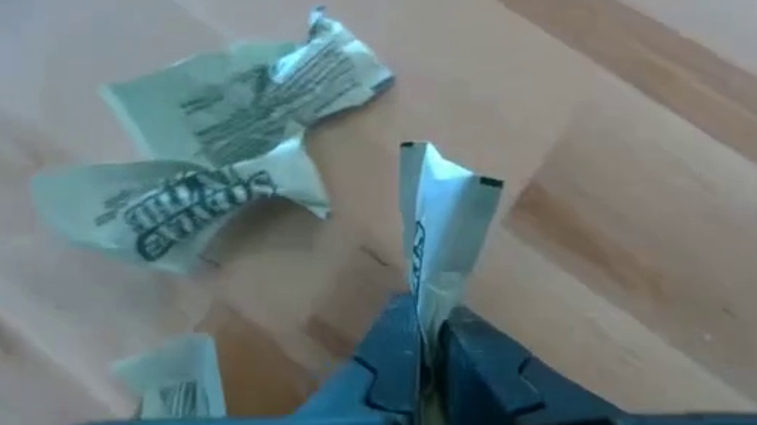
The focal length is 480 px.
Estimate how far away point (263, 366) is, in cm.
11.3
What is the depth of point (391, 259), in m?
0.11
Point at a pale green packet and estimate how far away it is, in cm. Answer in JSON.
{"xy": [207, 112], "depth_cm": 10.3}
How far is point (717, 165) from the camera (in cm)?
10.7
